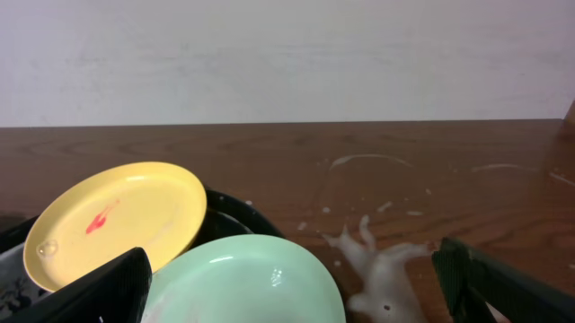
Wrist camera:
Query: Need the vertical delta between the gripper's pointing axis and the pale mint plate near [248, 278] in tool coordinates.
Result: 5.7 inches down
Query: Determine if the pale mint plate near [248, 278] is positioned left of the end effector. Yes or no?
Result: Yes
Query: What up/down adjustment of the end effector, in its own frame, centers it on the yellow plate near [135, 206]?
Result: 5.2 inches down
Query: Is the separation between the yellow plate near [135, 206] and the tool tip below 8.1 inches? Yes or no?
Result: No
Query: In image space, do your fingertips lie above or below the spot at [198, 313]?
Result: Above
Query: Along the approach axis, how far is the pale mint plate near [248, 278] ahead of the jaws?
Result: Approx. 5.2 inches
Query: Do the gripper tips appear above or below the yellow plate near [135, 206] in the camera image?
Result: Below
